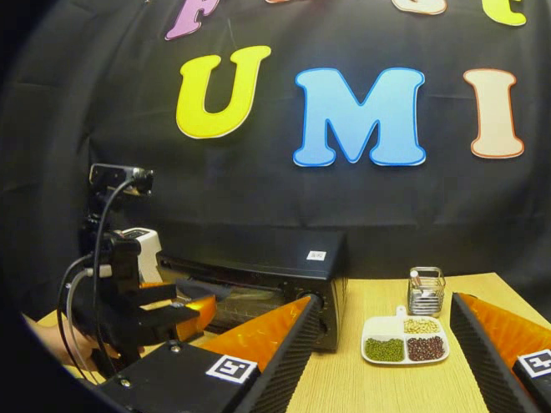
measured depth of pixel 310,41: 66.1 cm.
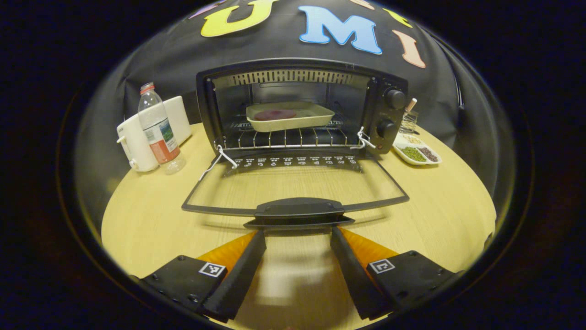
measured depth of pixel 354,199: 18.6 cm.
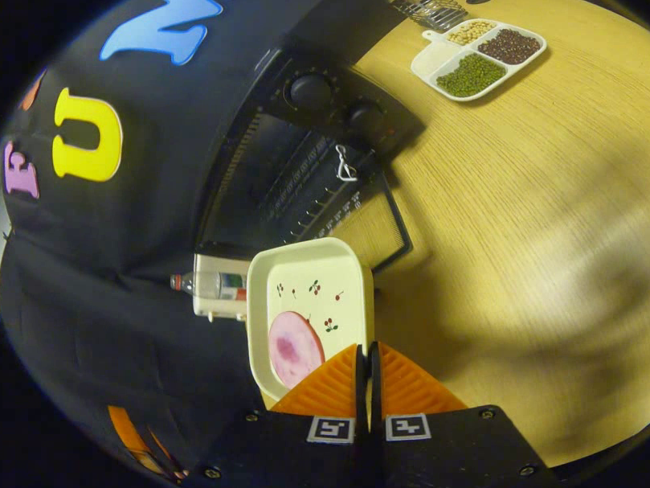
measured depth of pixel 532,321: 13.2 cm.
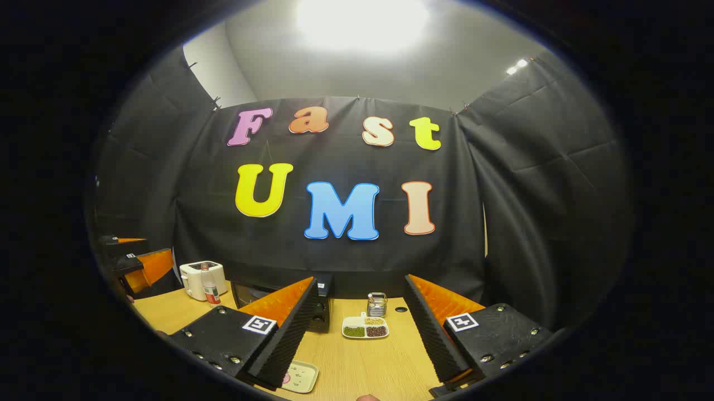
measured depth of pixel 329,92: 210.2 cm.
